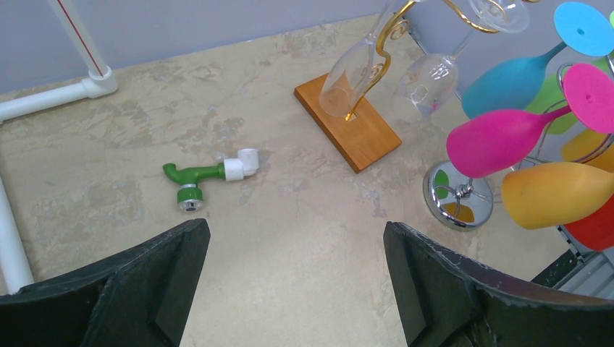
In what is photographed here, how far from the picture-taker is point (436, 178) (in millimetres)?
610

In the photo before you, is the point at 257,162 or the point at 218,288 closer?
the point at 218,288

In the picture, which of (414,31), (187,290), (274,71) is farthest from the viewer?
(414,31)

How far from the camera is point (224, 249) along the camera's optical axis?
488 mm

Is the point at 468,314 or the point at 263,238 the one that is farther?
the point at 263,238

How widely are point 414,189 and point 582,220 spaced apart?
261 millimetres

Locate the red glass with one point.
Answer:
(597, 225)

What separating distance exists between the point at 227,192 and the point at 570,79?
47.0 centimetres

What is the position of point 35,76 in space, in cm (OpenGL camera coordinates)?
(-46.1, 16.6, -51.4)

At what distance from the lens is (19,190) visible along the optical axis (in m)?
0.457

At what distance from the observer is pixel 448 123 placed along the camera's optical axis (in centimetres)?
70.7

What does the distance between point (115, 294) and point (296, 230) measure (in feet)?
1.493

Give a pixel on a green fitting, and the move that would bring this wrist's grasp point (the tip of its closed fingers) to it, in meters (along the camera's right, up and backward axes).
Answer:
(205,176), offset (-0.165, 0.024, -0.359)

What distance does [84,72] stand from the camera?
54.6cm

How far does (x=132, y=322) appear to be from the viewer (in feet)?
0.279

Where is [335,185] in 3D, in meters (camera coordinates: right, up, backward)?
(0.044, -0.017, -0.578)

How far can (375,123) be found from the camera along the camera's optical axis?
630 mm

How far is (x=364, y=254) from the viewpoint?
1.762 feet

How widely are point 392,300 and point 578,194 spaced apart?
11.89 inches
